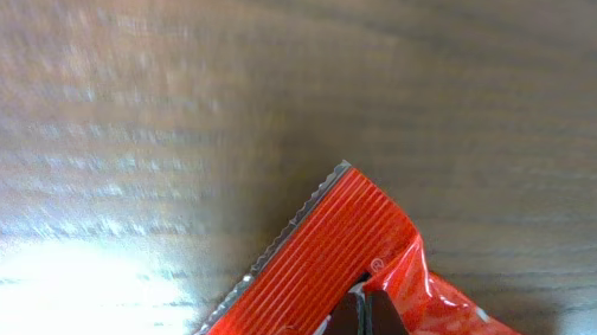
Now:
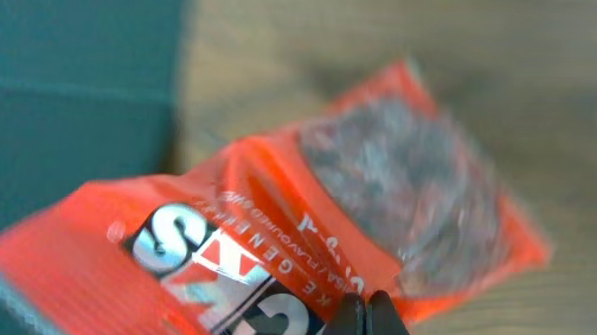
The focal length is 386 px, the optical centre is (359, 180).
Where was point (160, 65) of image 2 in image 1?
out of view
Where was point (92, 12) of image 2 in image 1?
out of view
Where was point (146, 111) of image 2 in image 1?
out of view
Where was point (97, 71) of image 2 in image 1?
out of view
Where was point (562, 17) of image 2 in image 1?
out of view
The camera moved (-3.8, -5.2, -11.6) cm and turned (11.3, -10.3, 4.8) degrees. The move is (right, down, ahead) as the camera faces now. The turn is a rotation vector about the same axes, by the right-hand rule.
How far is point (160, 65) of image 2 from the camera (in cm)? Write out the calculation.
In image 1: out of view, so can't triangulate
Depth ≈ 22.2 cm
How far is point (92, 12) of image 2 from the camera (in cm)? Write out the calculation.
In image 1: out of view, so can't triangulate
Depth ≈ 22.2 cm
